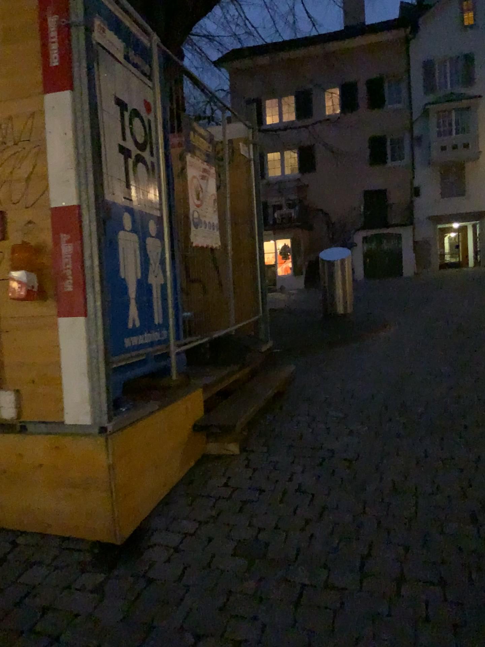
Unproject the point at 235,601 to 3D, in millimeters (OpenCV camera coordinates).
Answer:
(-24, 1073, 2016)

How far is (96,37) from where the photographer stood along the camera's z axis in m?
2.67

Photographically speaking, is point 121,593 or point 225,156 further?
point 225,156

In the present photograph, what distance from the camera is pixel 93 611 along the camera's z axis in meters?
1.98

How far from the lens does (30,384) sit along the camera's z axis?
2570mm

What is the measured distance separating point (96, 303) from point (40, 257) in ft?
1.30

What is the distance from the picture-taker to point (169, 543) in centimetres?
244

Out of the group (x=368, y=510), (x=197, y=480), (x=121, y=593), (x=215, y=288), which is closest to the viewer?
(x=121, y=593)

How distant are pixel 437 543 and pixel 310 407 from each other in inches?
77.6

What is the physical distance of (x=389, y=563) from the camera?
2252 millimetres

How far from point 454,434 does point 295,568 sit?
6.05ft

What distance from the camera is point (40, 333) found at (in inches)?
99.7

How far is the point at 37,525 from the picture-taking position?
2566 millimetres

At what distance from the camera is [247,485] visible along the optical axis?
2.98 m

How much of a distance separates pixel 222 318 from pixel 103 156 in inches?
75.8

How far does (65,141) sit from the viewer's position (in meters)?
2.40

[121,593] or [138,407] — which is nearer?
[121,593]

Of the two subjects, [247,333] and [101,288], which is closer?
[101,288]

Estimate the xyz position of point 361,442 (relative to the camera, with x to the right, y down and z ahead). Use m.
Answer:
(0.79, 0.83, 3.53)

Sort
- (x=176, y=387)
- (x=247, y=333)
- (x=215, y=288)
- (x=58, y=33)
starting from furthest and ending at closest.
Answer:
(x=247, y=333)
(x=215, y=288)
(x=176, y=387)
(x=58, y=33)

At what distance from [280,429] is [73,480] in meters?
1.72

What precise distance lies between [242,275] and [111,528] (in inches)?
115

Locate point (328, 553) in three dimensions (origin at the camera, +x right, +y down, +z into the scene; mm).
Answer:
(379, 1034, 2336)
